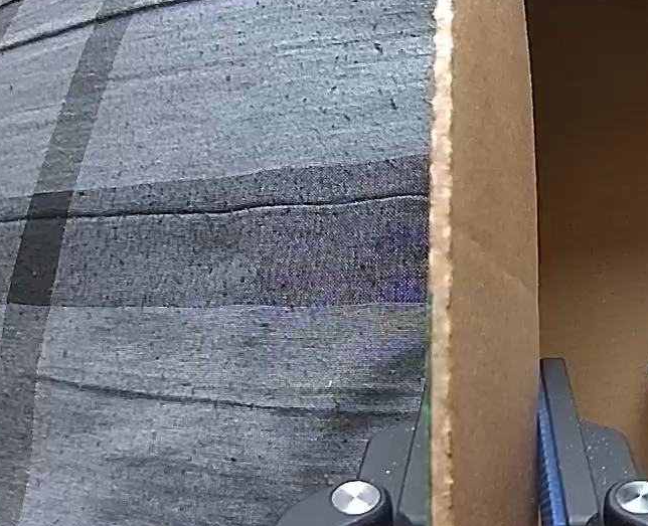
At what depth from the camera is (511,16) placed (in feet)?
0.41

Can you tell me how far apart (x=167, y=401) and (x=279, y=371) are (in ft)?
0.15

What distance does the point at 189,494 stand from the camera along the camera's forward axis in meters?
0.20

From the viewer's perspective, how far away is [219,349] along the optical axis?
0.21 m

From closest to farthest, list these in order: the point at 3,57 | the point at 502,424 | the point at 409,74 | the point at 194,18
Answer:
the point at 502,424, the point at 409,74, the point at 194,18, the point at 3,57

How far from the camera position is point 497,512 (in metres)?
0.08

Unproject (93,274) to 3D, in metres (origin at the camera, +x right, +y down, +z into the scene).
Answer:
(-0.097, 0.006, 0.247)

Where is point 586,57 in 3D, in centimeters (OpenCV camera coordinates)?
(9.3, -7.5, 20.1)

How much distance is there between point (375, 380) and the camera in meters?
0.19

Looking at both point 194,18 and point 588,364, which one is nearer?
point 588,364

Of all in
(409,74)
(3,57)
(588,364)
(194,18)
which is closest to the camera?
(588,364)

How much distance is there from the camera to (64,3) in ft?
1.11

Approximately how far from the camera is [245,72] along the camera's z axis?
260 mm

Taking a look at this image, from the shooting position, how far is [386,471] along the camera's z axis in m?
0.09

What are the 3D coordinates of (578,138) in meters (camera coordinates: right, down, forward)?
(0.084, -0.042, 0.192)

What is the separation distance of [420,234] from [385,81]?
0.222 feet

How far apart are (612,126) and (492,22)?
100 mm

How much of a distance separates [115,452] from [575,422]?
0.575ft

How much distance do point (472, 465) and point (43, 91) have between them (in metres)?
0.32

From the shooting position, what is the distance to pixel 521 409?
0.10 metres

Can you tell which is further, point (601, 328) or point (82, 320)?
point (82, 320)

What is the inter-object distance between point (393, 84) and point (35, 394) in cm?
19.3

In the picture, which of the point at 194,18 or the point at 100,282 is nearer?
the point at 100,282
